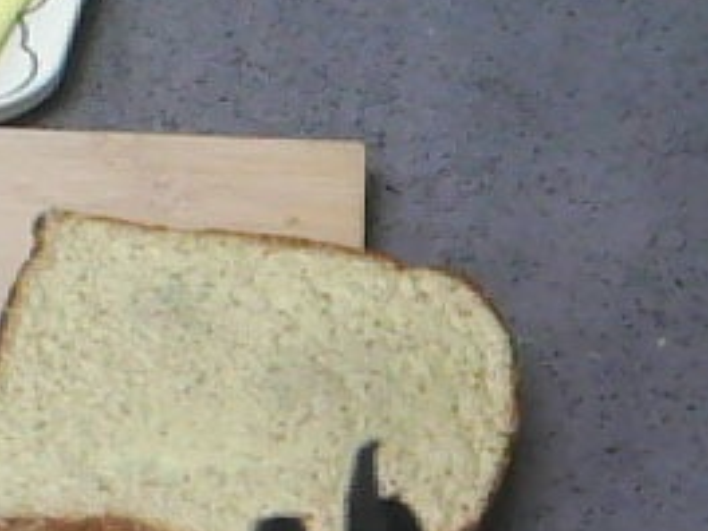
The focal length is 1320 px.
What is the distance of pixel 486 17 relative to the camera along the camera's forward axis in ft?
1.760

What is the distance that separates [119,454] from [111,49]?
227 mm

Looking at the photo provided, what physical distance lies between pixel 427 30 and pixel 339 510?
10.27 inches

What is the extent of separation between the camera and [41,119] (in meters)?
0.476

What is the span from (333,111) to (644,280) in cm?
13.2

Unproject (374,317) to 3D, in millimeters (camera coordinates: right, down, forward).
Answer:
(6, 14, 365)

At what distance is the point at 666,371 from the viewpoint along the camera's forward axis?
399mm

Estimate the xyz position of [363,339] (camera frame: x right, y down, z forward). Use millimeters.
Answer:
(3, 20, 358)

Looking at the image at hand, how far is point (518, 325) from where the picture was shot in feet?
1.349

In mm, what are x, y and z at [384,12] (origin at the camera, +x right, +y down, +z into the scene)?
(12, -103, 536)

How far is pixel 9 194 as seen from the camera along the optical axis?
0.423m

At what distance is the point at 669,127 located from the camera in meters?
0.487

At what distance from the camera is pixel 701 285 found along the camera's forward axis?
426mm

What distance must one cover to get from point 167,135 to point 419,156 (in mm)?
90

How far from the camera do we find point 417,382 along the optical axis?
0.348m

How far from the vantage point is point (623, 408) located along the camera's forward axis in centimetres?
38.8
